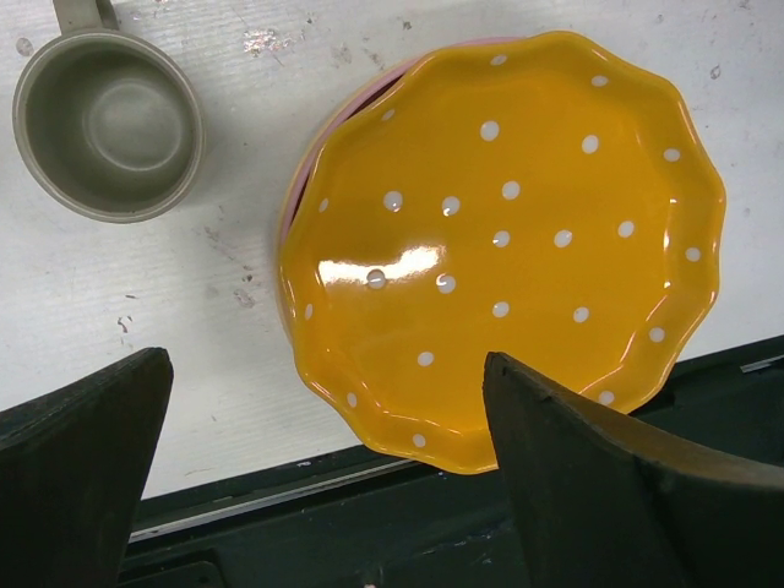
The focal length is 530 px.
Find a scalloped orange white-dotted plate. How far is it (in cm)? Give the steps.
Pixel: (507, 227)
Endpoints: (289, 331), (708, 159)
Size in the image = sqrt((708 - 289)^2 + (331 - 159)^2) = 453 px
Physical size ≈ 18.9 cm
Depth = focal length * physical size / size in the image = 530 * 18.9 / 453 = 22.1 cm
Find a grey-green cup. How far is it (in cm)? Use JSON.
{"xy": [107, 115], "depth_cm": 22.8}
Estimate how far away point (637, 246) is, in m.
0.243
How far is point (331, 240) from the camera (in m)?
0.228
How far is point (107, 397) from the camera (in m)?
0.110
